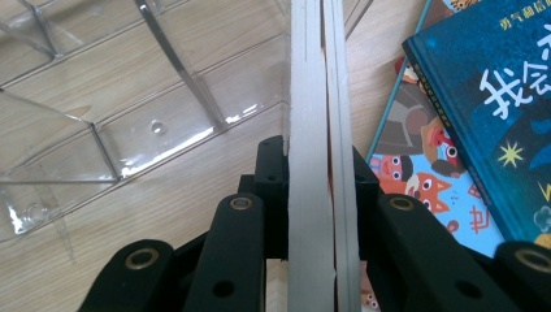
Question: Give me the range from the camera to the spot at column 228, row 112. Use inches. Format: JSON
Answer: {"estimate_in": 8.1}

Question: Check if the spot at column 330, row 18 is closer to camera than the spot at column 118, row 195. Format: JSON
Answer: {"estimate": true}

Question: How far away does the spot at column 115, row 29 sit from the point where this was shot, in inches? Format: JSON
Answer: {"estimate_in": 8.1}

